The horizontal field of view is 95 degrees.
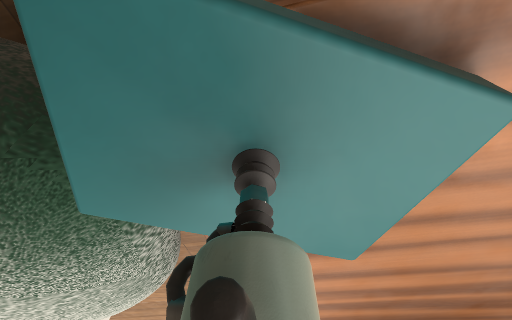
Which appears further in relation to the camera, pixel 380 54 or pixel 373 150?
pixel 373 150

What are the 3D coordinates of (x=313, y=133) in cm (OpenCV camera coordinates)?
(2.6, -1.2, 10.8)

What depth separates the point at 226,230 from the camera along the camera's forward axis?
0.09 metres

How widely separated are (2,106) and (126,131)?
1.207 ft

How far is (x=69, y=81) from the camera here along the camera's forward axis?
95mm

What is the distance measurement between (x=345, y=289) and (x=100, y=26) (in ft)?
1.12

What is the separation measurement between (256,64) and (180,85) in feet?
0.10

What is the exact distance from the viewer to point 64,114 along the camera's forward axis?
0.10 meters

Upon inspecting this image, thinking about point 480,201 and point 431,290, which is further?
point 431,290

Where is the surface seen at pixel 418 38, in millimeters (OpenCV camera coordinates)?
(78, -58, 113)

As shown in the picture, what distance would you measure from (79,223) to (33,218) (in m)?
0.05

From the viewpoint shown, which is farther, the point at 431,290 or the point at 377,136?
the point at 431,290

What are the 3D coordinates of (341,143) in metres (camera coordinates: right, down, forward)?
(0.040, -0.008, 0.112)

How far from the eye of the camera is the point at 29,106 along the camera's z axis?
341mm

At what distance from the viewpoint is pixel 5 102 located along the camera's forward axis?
1.082 ft

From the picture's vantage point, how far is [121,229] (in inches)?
16.29

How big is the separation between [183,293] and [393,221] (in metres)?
0.13

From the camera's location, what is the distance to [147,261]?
53.6 cm

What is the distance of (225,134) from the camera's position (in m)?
0.11

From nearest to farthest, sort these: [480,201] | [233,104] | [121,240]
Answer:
[233,104] < [480,201] < [121,240]

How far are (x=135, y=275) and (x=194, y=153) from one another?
1.818 feet

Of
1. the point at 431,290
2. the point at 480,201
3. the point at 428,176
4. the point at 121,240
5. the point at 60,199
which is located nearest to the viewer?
the point at 428,176

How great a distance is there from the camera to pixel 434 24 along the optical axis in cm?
10.9
